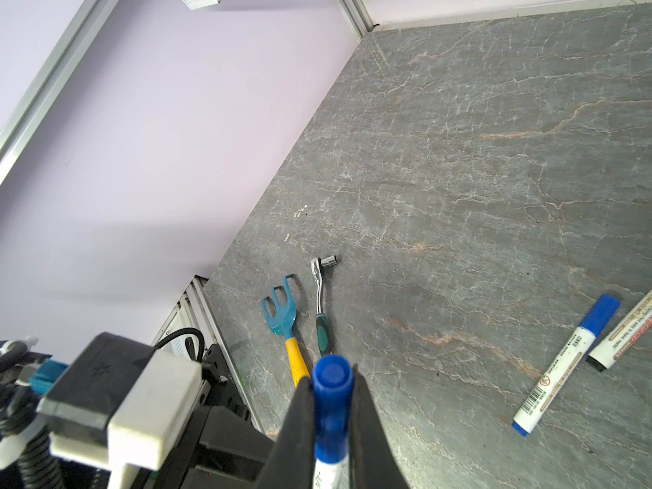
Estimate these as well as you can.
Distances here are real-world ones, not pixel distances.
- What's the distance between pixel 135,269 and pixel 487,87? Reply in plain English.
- Just about 745 mm.
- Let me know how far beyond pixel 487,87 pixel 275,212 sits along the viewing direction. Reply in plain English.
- Around 211 mm deeper.
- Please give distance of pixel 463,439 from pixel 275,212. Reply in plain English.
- Around 477 mm, point to point.
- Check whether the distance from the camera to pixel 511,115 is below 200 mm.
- no
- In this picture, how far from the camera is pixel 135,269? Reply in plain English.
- Its depth is about 615 mm.
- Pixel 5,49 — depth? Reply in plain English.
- Around 387 mm.
